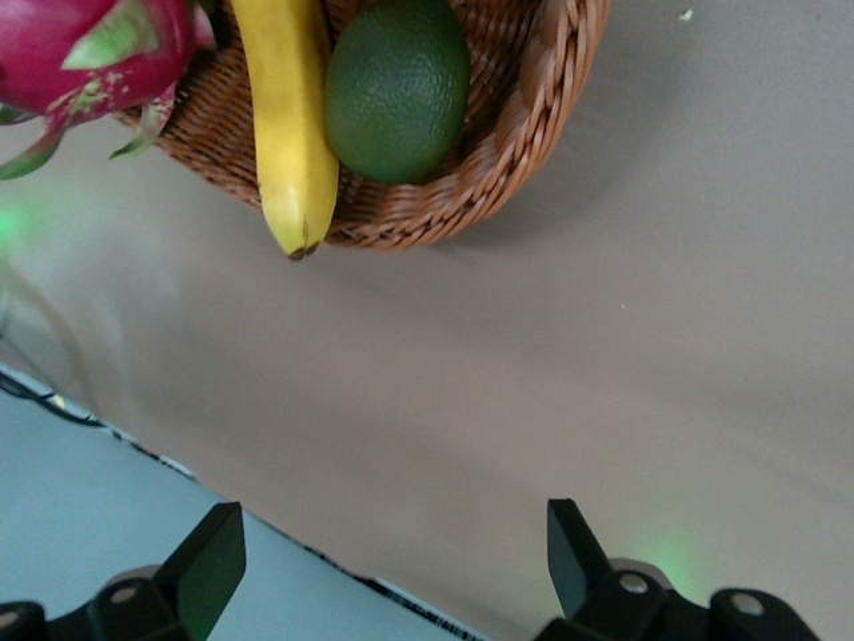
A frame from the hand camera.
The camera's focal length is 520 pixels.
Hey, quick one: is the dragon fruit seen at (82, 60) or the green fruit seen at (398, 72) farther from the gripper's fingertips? the dragon fruit
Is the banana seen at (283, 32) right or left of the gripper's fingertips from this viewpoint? left
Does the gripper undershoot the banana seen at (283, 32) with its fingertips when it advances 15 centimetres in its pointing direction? no
